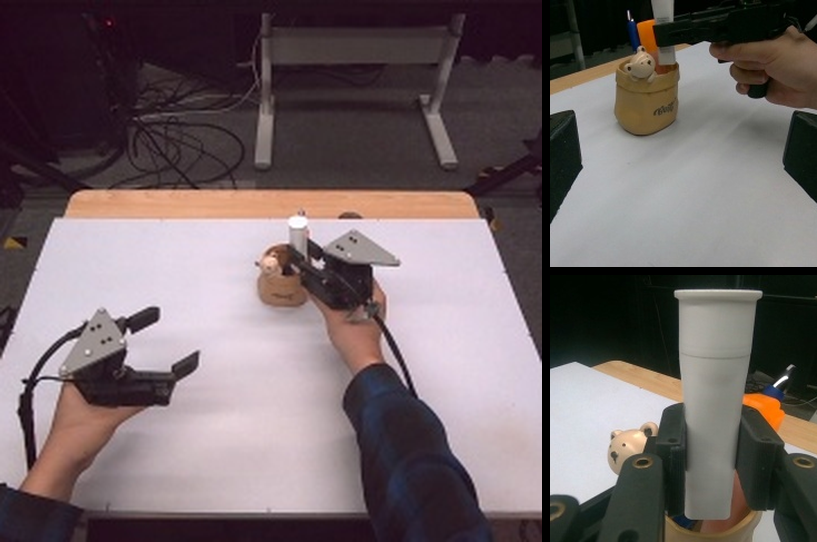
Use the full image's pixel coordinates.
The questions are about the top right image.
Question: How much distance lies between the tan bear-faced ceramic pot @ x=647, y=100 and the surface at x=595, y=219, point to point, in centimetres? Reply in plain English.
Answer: A straight line from the tan bear-faced ceramic pot @ x=647, y=100 to the surface at x=595, y=219 would be 13.8 centimetres long.

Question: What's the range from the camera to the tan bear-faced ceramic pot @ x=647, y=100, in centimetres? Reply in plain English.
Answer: From the viewpoint of this photo, the tan bear-faced ceramic pot @ x=647, y=100 is 27.7 centimetres away.

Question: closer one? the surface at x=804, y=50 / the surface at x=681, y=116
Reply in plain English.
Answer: Between the surface at x=804, y=50 and the surface at x=681, y=116, the lens is nearest to the surface at x=804, y=50.

